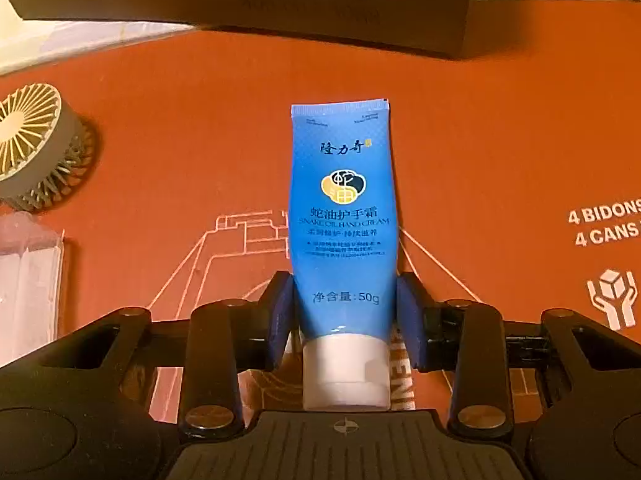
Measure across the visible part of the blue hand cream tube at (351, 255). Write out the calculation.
Physical size ~ 3.4 cm
Edges: (291, 260), (396, 253)
Apparent size = sqrt((396 - 291)**2 + (260 - 253)**2) = 105 px
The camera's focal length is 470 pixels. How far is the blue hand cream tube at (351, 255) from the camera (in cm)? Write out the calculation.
Depth = focal length * physical size / apparent size = 470 * 3.4 / 105 = 15.2 cm
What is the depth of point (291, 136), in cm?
21.5
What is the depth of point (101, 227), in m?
0.195
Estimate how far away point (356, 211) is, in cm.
15.9
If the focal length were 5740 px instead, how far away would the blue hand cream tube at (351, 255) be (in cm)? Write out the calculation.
Depth = focal length * physical size / apparent size = 5740 * 3.4 / 105 = 185.9 cm
